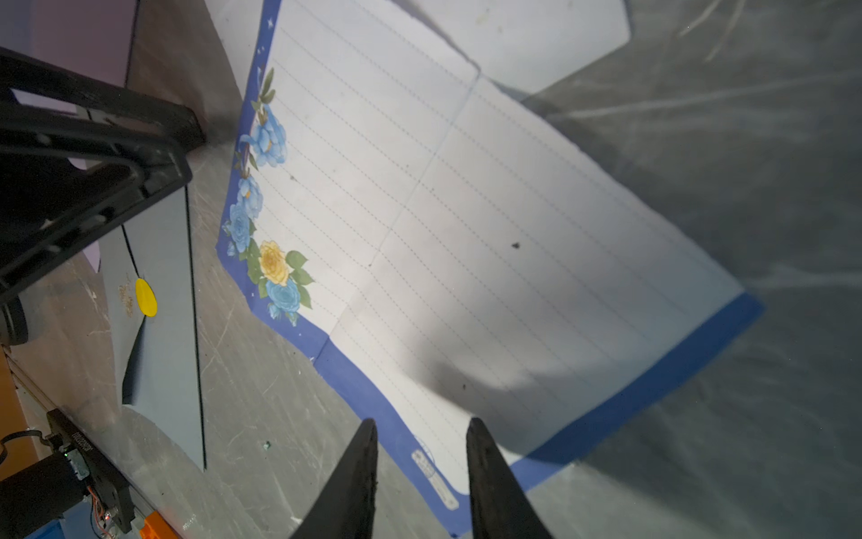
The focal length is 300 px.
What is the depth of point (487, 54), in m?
0.08
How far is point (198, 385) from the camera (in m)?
0.20
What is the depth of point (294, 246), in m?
0.13
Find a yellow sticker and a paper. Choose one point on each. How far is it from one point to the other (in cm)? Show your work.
Yellow sticker: pixel (145, 294), depth ≈ 20.5 cm
Paper: pixel (471, 281), depth ≈ 9.8 cm
Gap in the image plane ≈ 20.5 cm
Depth gap = 20.5 - 9.8 = 10.7 cm
Distance = √(gap in the image plane² + depth gap²) = √(20.5² + 10.7²) = 23.1 cm
